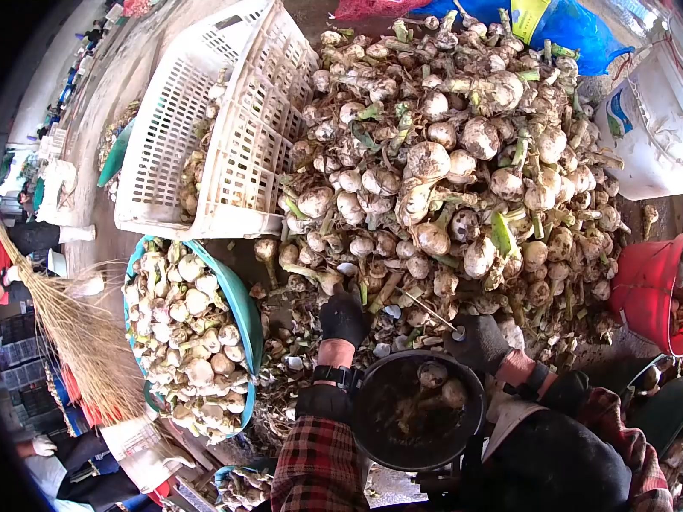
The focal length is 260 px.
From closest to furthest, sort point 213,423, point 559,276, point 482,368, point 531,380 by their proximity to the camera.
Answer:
1. point 531,380
2. point 482,368
3. point 559,276
4. point 213,423

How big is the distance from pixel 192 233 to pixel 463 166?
1.300 ft

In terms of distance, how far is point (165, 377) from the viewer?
45.3 centimetres

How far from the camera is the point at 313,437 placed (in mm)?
278

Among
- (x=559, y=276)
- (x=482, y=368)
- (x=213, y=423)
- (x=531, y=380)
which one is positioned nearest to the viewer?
(x=531, y=380)

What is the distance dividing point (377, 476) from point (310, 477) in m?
0.533

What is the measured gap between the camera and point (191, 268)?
48.5 cm

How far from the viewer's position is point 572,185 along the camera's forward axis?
1.008 feet

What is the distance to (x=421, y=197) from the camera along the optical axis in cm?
31.8

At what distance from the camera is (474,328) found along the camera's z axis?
1.095 ft

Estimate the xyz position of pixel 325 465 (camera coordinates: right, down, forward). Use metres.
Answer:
(-0.027, 0.246, 0.238)

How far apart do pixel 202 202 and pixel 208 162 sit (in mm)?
59

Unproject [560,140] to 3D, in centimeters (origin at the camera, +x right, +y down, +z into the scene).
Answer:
(30.3, -17.1, 24.8)

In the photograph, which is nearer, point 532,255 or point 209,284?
point 532,255

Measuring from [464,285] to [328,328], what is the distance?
26.2 centimetres

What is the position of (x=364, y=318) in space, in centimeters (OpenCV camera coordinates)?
(4.0, 11.1, 45.5)

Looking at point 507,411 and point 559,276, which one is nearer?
point 507,411

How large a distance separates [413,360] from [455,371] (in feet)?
0.304

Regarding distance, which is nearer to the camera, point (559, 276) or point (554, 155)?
point (554, 155)

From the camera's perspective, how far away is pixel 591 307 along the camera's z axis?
0.398 m

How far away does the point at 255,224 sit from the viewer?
0.502 meters

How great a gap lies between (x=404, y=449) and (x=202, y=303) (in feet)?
1.750

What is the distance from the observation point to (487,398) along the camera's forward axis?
0.390 m
